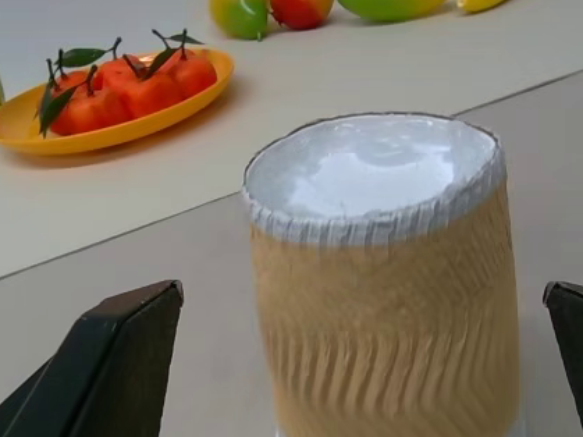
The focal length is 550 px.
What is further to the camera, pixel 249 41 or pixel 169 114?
pixel 249 41

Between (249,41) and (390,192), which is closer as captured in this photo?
(390,192)

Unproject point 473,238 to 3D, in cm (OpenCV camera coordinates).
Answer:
(3.2, 0.4, 9.6)

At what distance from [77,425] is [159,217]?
0.788 ft

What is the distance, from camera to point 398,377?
103 mm

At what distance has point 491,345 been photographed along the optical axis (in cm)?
10.6

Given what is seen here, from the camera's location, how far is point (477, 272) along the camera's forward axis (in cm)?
9.8

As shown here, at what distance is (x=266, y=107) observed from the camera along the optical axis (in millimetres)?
410

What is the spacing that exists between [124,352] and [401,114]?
87 mm

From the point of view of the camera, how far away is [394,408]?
107mm

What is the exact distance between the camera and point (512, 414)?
121 mm

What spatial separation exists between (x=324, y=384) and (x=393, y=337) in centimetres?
2.0

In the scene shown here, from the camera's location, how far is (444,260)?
9.5cm

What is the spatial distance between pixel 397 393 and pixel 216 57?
42.3 cm

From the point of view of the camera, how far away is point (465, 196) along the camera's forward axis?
0.094 m

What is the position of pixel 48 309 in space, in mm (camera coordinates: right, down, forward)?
(-106, 40, 242)

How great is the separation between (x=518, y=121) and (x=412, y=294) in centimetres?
24.2

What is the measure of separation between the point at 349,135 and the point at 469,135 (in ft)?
0.088

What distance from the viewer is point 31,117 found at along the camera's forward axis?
1.468 feet

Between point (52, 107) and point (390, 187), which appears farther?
point (52, 107)

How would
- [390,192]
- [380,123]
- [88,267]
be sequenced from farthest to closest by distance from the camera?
[88,267] → [380,123] → [390,192]

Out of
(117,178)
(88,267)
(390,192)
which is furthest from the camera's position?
(117,178)

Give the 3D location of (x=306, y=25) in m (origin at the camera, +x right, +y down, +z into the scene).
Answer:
(0.016, -0.198, 0.586)
